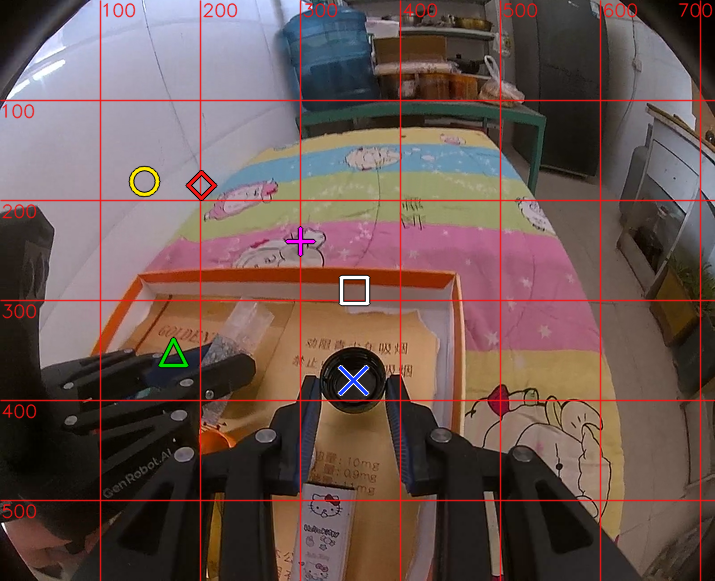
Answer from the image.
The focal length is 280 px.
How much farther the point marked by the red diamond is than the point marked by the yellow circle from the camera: 124 mm.
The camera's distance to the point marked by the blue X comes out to 127 mm.
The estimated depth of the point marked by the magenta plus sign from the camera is 253 mm.
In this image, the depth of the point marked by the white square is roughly 181 mm.
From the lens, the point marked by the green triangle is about 190 mm away.
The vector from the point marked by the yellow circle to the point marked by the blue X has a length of 413 mm.
